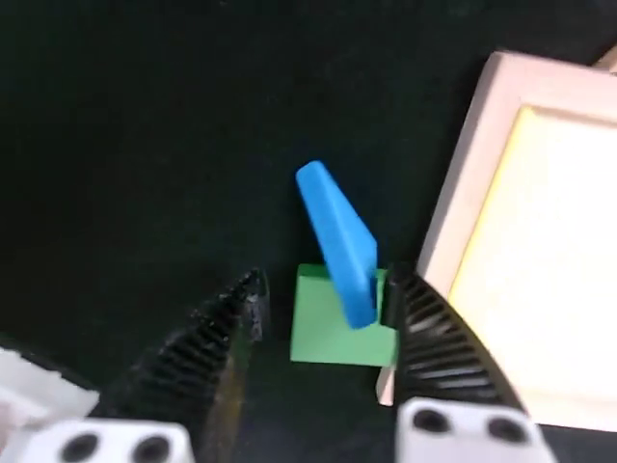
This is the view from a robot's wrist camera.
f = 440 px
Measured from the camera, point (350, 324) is 0.125 m away.
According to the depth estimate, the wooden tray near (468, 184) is 0.125 m from the camera.
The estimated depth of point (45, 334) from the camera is 0.151 m.
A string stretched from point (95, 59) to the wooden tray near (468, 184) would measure 0.106 m.
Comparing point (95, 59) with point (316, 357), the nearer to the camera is point (95, 59).
